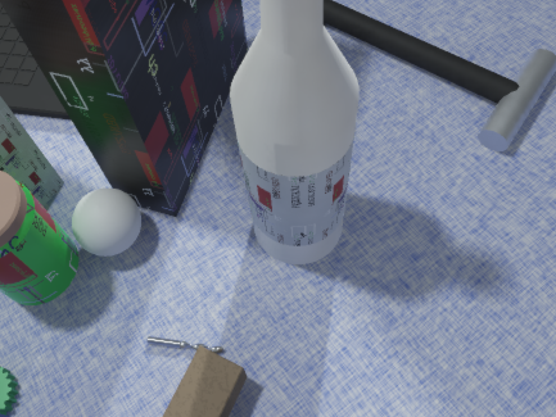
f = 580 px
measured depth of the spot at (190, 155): 0.50 m
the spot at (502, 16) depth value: 0.60 m
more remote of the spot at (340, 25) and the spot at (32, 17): The spot at (340, 25)
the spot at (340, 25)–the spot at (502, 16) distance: 0.17 m
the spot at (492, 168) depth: 0.52 m
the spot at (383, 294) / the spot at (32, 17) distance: 0.33 m
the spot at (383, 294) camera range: 0.47 m
